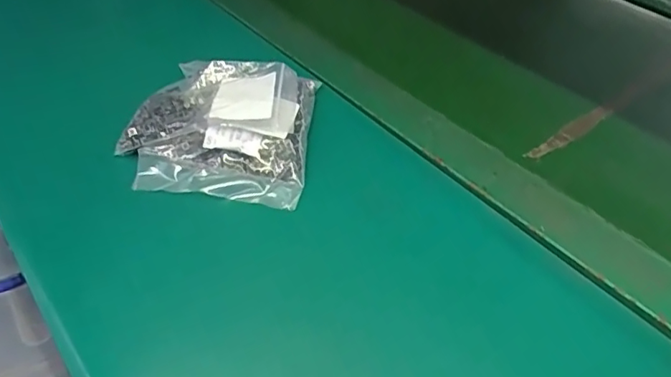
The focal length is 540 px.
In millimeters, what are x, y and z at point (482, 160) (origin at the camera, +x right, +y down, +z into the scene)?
(124, -23, 456)

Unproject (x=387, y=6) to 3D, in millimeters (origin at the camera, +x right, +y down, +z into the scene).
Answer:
(121, -425, 1259)

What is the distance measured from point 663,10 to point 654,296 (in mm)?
485

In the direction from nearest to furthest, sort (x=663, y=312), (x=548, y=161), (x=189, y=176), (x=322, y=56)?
(x=663, y=312), (x=189, y=176), (x=548, y=161), (x=322, y=56)

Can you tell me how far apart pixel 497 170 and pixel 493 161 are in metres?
0.011

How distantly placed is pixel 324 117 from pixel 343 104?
2.9cm

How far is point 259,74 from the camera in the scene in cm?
47.8

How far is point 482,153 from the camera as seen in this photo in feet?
1.516

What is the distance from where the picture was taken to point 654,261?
38.7cm

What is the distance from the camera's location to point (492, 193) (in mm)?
420

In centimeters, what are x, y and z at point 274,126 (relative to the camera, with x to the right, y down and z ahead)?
(-4.9, -5.0, 43.3)

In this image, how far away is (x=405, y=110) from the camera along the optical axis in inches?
20.22

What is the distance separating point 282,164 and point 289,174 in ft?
0.046

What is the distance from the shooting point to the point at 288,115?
45.0 cm

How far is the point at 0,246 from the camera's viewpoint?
83.6 cm

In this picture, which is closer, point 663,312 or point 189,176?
point 663,312

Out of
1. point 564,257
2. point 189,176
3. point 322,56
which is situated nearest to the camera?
point 564,257

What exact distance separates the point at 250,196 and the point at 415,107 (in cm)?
18.9

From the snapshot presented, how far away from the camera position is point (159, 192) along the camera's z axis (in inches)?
16.54

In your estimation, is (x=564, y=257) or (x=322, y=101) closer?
(x=564, y=257)

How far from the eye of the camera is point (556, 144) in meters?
0.486
